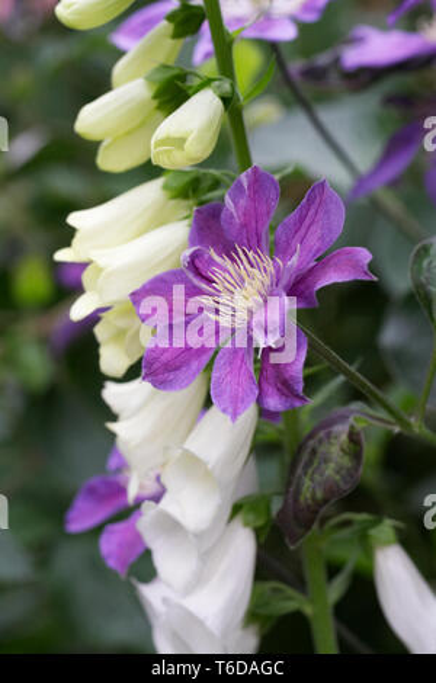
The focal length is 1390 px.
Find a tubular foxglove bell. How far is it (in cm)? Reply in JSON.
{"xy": [199, 496], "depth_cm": 40.1}
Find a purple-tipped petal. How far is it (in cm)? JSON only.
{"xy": [311, 227], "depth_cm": 36.9}
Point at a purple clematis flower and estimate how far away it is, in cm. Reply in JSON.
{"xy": [247, 294], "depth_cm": 38.9}
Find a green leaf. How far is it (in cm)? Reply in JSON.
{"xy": [321, 473], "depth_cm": 39.1}
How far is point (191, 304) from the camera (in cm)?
38.8
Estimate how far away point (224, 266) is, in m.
0.391
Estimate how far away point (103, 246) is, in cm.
40.4
